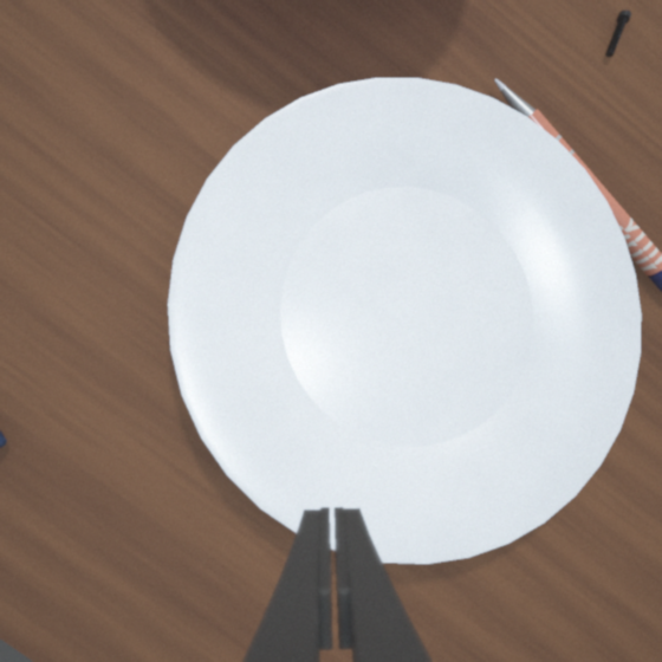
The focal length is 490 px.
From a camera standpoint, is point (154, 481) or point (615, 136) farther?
point (615, 136)

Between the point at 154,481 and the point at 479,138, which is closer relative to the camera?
the point at 154,481

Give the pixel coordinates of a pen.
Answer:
[628,228]

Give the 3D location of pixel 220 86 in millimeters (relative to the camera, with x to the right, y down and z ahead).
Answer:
(-50, -110, 220)

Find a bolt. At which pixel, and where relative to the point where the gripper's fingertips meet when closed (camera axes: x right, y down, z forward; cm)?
(618, 30), offset (14.6, -19.5, 14.6)

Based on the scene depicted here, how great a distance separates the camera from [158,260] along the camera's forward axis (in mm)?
208

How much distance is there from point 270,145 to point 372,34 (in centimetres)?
8.4

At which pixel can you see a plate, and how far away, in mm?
(406, 317), 218 mm

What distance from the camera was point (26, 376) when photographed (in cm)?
19.6

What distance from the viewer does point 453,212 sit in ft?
0.74

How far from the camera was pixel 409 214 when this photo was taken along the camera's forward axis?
223mm

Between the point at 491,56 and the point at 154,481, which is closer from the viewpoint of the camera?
the point at 154,481

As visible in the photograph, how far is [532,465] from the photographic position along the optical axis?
0.21m

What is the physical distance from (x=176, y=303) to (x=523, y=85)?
0.651ft

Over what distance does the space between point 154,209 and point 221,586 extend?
6.33 inches

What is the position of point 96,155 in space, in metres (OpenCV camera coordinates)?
(-0.101, -0.075, 0.209)

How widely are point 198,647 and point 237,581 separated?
0.03 meters

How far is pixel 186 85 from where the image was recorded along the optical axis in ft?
0.71

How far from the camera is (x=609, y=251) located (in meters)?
0.22

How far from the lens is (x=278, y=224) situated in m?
0.21
